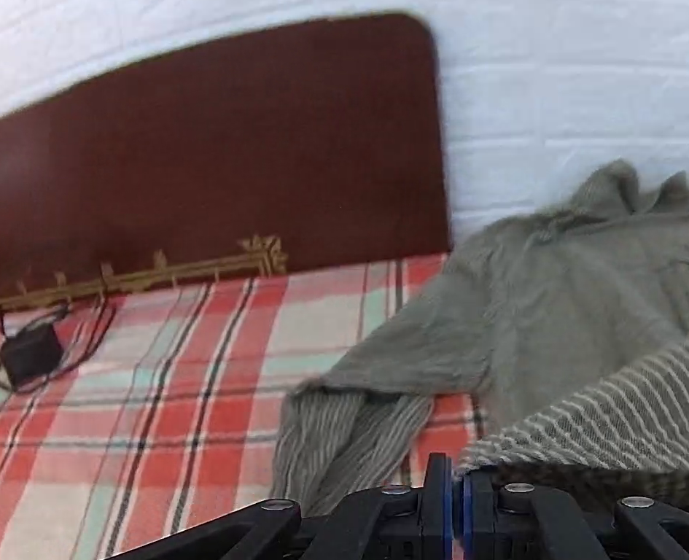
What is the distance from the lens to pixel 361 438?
0.339 metres

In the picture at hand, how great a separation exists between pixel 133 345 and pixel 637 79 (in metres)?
0.557

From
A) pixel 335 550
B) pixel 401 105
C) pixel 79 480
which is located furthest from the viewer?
pixel 401 105

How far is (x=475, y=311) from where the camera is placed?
1.382 ft

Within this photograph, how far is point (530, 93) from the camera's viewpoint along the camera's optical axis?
1.573 ft

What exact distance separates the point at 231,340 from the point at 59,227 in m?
0.270

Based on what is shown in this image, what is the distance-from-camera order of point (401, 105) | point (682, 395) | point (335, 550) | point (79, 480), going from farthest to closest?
point (401, 105) → point (79, 480) → point (682, 395) → point (335, 550)

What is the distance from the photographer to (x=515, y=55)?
0.463 m

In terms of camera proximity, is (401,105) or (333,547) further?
(401,105)

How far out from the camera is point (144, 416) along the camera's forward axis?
0.418 metres

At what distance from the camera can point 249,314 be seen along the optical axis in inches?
20.31

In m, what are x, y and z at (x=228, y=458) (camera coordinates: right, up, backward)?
(-0.084, -0.121, -0.362)

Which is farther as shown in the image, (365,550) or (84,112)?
(84,112)

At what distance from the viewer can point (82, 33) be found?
0.470 m

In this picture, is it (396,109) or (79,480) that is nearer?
(79,480)

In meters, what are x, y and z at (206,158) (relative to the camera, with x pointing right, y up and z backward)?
(-0.140, 0.121, -0.527)

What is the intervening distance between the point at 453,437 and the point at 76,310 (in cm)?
48.4

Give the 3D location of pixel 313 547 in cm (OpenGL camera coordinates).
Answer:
(-0.6, -4.2, -8.0)

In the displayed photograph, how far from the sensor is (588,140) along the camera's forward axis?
0.493 m

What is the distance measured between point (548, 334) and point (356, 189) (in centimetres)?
23.8

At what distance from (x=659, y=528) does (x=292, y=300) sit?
461mm

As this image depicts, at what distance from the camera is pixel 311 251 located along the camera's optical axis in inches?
22.31

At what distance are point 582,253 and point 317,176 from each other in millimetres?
262
